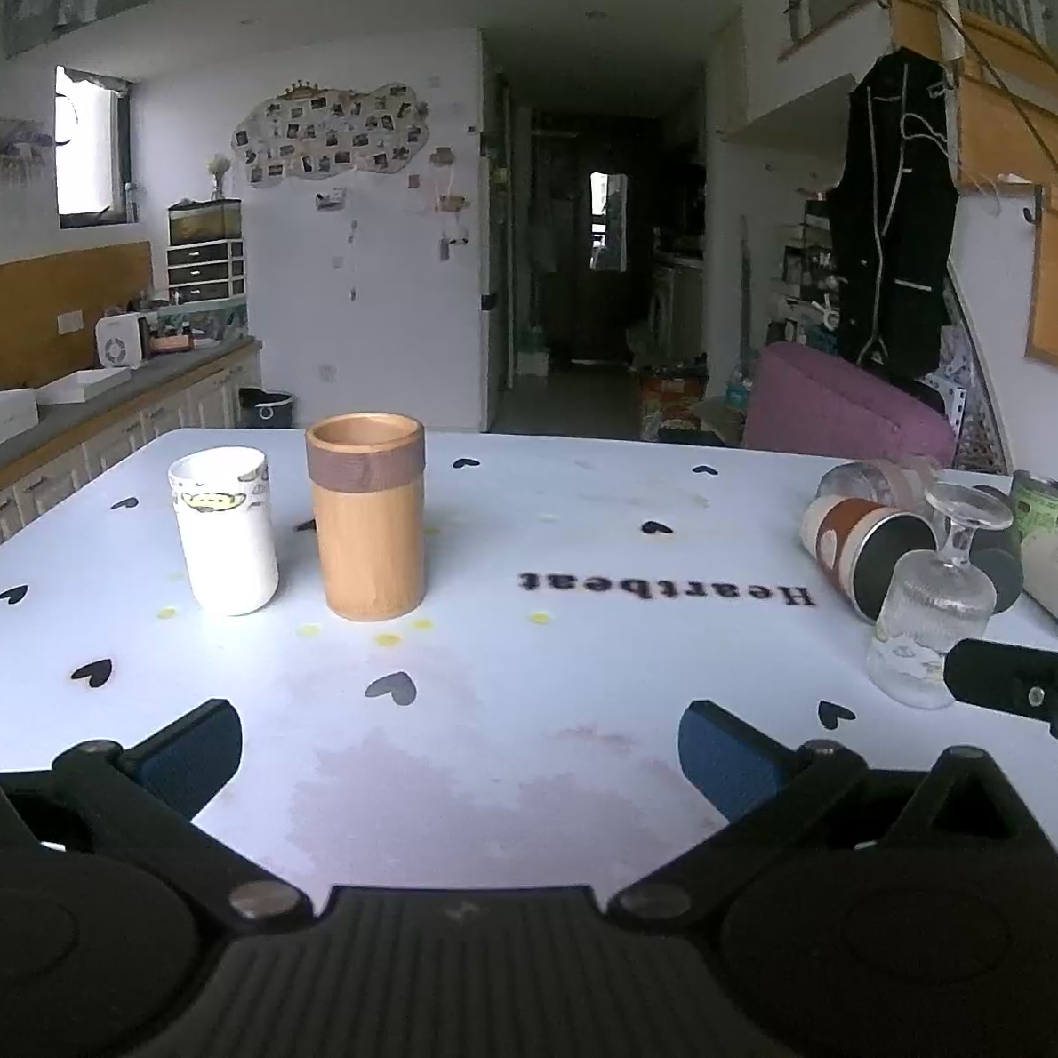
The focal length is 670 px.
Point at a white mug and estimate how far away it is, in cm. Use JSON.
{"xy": [217, 485], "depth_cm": 37.6}
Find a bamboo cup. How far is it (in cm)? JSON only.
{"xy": [364, 458], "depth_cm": 37.1}
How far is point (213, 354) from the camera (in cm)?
258.2
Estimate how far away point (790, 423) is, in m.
1.294
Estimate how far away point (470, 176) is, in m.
2.565
